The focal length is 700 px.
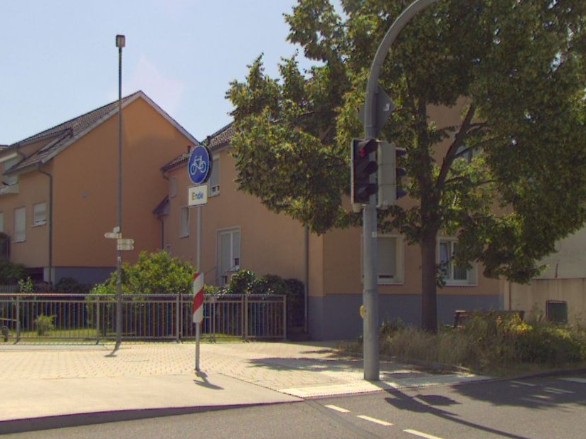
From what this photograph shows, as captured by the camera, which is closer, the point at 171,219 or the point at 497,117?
the point at 497,117

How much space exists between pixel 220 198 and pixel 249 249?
10.0 feet

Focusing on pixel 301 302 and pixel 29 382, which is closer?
pixel 29 382

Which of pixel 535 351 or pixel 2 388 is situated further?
pixel 535 351

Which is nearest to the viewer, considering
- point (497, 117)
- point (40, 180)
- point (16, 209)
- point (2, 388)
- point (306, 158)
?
point (2, 388)

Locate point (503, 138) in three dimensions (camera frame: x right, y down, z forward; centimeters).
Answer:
(428, -158, 1563)

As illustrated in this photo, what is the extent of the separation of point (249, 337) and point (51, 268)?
14.0m

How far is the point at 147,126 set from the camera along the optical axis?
3209 cm

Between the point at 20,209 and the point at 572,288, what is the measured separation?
80.1 ft

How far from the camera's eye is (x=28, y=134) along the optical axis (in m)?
32.7

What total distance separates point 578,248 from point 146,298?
24.1 metres

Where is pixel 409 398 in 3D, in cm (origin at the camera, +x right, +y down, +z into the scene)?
(138, 209, 868)

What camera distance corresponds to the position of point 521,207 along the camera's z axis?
666 inches

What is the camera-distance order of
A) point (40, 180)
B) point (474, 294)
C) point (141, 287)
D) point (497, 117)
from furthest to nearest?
1. point (40, 180)
2. point (474, 294)
3. point (141, 287)
4. point (497, 117)

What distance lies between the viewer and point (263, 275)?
21.1 m

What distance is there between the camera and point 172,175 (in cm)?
3114

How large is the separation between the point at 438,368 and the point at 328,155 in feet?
19.8

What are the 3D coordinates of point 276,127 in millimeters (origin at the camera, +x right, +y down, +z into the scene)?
(-402, -1858, 15120)

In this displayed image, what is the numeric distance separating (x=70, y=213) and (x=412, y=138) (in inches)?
775

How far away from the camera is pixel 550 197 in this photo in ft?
47.9

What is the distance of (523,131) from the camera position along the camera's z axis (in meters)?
13.6

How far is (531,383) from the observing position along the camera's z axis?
10057mm

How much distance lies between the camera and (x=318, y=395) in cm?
850
